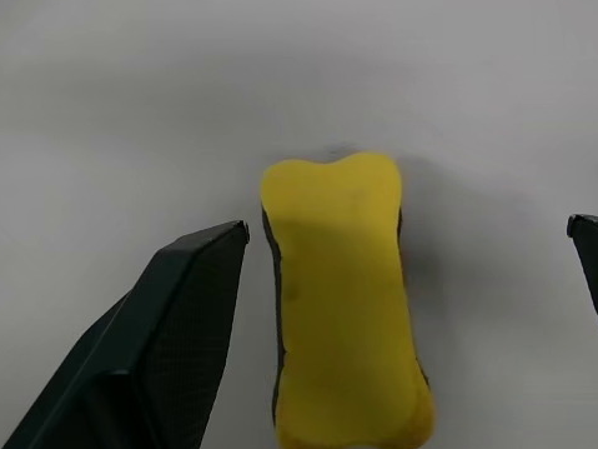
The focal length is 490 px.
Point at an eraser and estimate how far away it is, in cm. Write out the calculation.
Pixel: (341, 305)
Edges: (319, 163), (358, 447)
Span in the image = √((358 - 319)² + (447 - 163)²) = 287 px
True span ≈ 6.8 cm
Distance = focal length · true span / span in the image = 490 · 6.8 / 287 = 11.6 cm
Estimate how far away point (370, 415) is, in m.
0.107
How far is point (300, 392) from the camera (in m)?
0.108
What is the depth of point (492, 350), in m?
0.126
